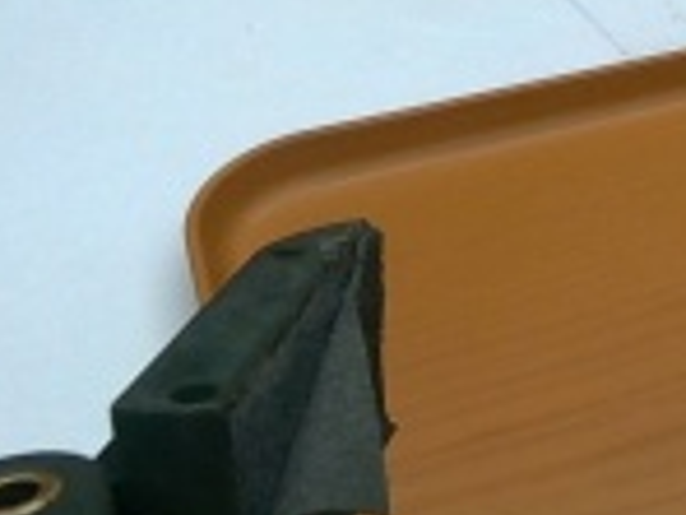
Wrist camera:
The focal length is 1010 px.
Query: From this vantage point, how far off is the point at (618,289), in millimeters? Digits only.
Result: 221
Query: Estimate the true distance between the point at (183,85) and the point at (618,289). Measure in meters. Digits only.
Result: 0.165
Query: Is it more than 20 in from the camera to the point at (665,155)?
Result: no
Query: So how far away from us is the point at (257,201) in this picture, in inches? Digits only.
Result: 10.3
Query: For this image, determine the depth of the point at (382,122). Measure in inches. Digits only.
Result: 10.5
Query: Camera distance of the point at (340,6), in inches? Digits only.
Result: 14.2
